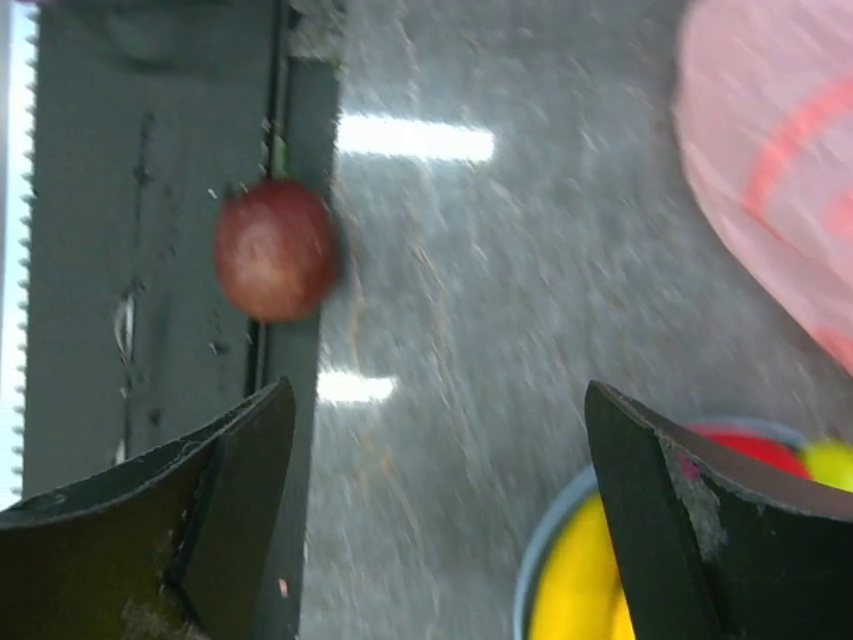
Carrying the yellow banana located at (583, 618) to the small dark red-purple glossy fruit located at (274, 249) means a horizontal move to the left in the frame.
Considering only the image's vertical axis, the way the small dark red-purple glossy fruit located at (274, 249) lies from the yellow banana located at (583, 618) is up.
